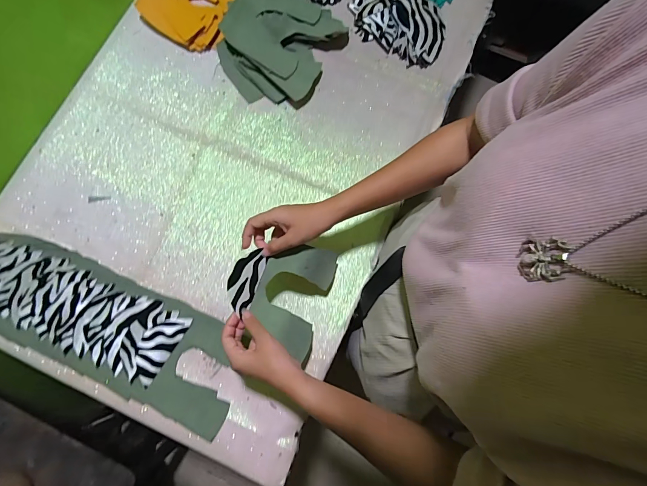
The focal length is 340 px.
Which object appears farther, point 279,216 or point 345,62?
point 345,62

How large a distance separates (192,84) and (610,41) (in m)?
0.590

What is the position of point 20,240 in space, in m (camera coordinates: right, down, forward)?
(-0.481, -0.004, 0.536)

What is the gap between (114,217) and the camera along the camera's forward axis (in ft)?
1.831

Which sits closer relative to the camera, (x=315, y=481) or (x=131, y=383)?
(x=131, y=383)

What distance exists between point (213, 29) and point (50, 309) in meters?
0.524

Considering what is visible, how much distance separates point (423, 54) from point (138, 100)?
0.511 meters

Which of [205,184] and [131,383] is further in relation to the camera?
[205,184]

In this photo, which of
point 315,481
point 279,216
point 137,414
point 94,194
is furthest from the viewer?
point 315,481

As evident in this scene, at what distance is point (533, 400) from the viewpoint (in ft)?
0.602

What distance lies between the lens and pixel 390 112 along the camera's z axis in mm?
599

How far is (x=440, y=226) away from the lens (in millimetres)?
314

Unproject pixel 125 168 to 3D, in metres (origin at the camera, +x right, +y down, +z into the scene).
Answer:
(-0.337, -0.126, 0.576)

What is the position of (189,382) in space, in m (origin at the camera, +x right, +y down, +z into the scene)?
(-0.197, 0.205, 0.498)

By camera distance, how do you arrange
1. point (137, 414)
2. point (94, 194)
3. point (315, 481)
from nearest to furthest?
point (137, 414) < point (94, 194) < point (315, 481)

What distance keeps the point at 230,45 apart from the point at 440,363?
601 millimetres

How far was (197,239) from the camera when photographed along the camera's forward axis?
21.79 inches

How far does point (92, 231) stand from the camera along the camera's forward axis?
1.807 ft

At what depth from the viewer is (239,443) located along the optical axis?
1.566 feet

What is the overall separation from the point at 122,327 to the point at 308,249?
0.309 m

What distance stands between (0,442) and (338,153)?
2.161ft

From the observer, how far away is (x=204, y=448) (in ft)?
1.549

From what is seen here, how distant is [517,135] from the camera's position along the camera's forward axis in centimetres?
25.3
